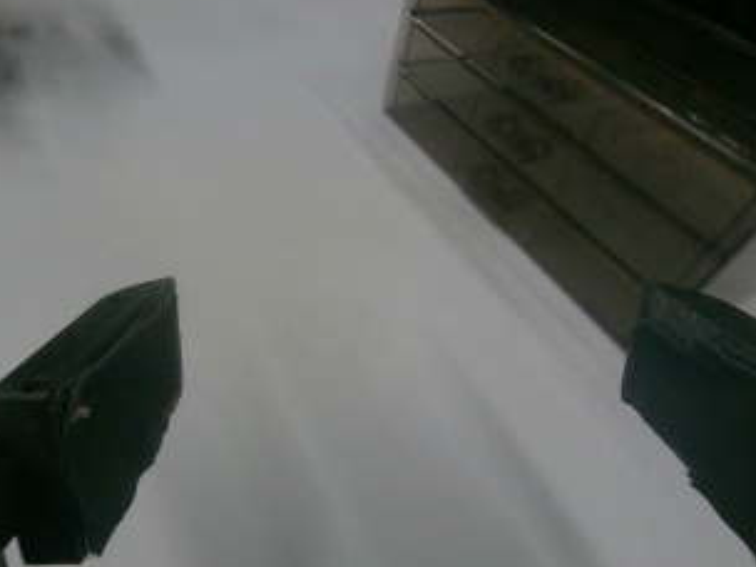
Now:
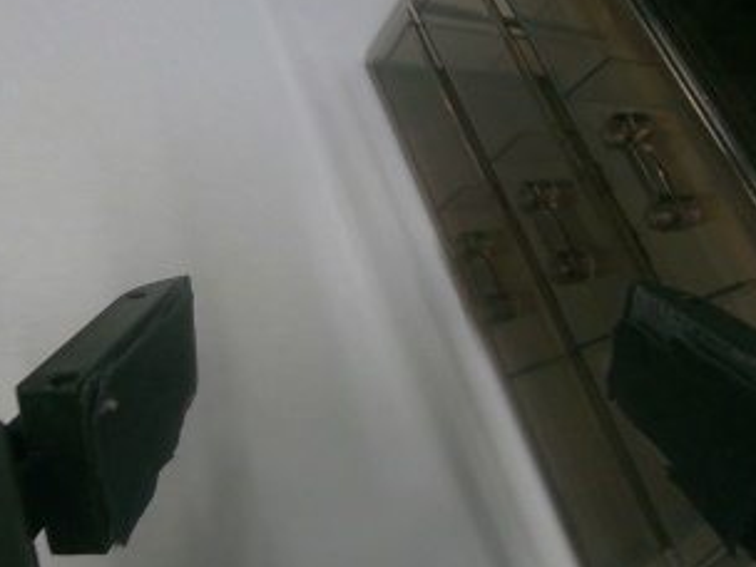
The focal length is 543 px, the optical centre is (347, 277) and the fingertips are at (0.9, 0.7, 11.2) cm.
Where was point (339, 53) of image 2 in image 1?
[367, 112]
